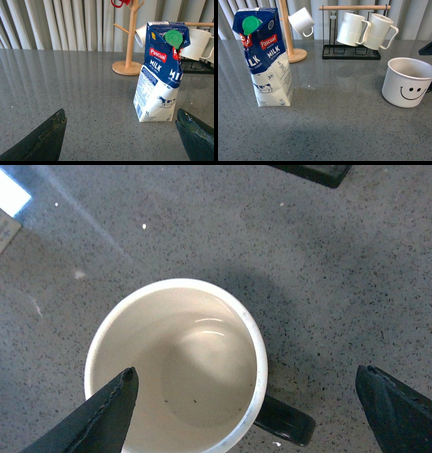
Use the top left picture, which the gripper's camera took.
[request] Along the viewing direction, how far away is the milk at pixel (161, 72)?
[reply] ~241 millimeters.
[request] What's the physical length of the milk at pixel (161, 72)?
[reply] ~200 millimeters.
